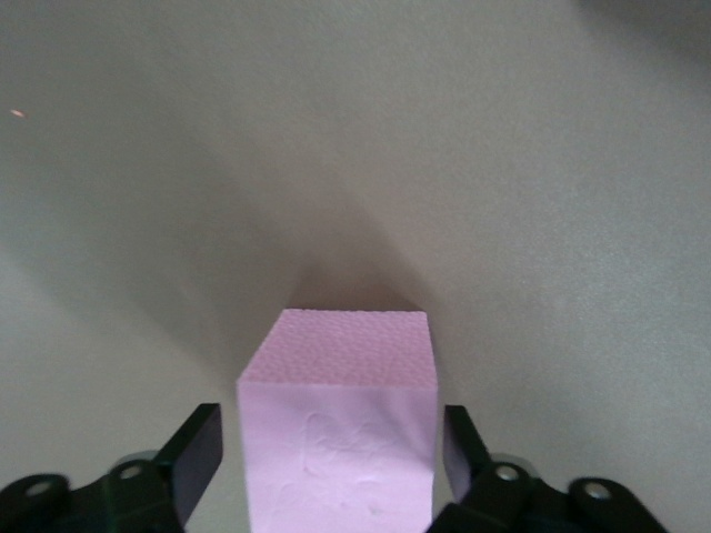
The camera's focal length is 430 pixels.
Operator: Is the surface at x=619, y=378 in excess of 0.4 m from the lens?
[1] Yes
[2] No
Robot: 2
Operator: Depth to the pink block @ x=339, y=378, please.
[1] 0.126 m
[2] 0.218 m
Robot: 1
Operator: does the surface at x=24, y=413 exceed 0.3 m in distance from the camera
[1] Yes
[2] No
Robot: 2
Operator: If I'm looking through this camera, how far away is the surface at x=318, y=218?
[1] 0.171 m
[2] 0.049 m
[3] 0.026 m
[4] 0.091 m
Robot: 1
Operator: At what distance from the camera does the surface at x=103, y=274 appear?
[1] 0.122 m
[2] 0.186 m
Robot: 2
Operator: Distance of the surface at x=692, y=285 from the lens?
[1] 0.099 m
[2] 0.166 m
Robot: 2
